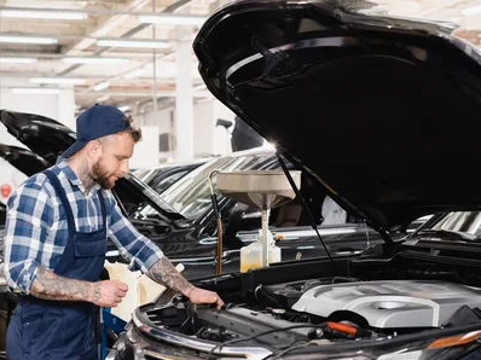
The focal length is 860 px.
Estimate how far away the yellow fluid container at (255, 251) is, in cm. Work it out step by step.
Opposite edges: (260, 230), (260, 267)
True size ≈ 18.9 cm
Size in pixels = 267 - 230 = 37 px
Depth = focal length · true size / size in pixels = 860 · 18.9 / 37 = 439.3 cm
